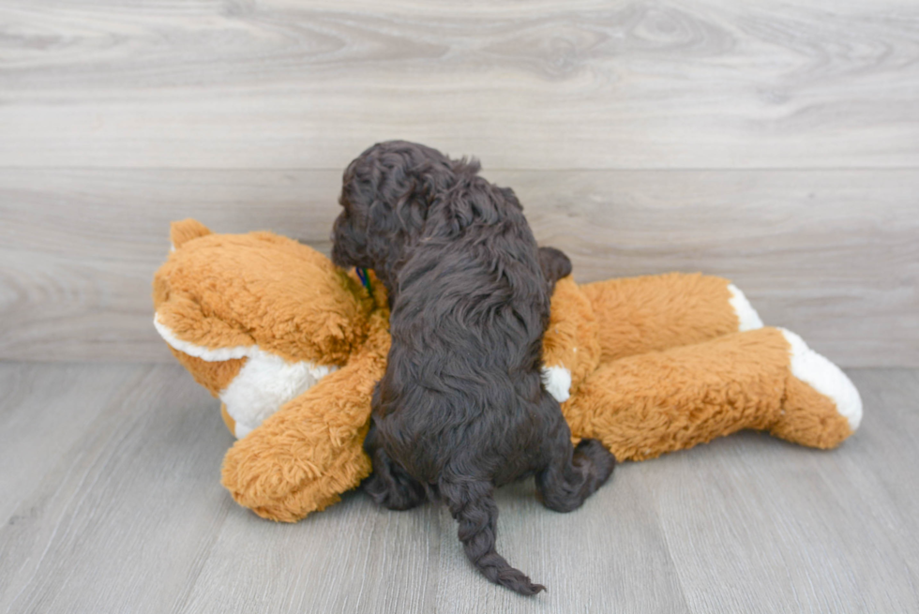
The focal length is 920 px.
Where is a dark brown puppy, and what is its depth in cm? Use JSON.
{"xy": [459, 344], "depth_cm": 71.4}
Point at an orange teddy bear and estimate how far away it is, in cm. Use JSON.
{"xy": [592, 366], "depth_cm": 82.9}
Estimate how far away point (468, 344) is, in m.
0.71
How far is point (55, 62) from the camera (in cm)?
91.6
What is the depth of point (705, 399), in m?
0.83
